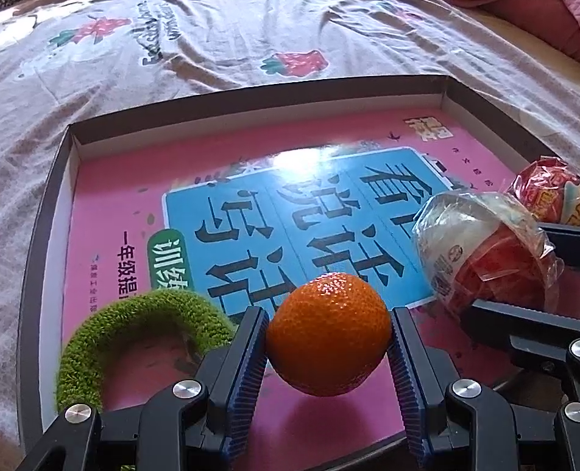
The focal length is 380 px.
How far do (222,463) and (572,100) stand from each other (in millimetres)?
479

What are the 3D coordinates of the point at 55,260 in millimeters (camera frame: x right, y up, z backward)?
(-117, -13, -160)

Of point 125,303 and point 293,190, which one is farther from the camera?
point 293,190

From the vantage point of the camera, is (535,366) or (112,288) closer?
(535,366)

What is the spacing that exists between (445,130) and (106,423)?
281mm

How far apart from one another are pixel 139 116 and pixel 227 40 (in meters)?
0.20

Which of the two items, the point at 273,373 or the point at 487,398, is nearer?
the point at 487,398

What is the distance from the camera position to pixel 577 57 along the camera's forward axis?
1.693 ft

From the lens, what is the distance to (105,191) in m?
0.21

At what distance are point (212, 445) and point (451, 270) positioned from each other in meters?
0.10

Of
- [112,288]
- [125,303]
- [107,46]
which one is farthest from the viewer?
[107,46]

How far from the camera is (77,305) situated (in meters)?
0.15

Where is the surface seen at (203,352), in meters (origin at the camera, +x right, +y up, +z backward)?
(-0.031, -0.040, -0.124)

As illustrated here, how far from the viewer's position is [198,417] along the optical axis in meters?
0.08

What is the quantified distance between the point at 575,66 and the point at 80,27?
0.83 m

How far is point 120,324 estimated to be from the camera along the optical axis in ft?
0.43

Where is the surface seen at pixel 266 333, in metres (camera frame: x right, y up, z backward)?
(-0.008, -0.030, -0.113)

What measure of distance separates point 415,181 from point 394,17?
359 millimetres

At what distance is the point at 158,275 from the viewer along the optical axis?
17.0 cm

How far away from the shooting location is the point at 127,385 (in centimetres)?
12.4

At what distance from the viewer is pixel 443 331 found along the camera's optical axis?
149 millimetres

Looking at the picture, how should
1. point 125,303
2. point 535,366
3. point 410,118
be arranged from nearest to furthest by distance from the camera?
1. point 535,366
2. point 125,303
3. point 410,118

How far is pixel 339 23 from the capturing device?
0.43 meters
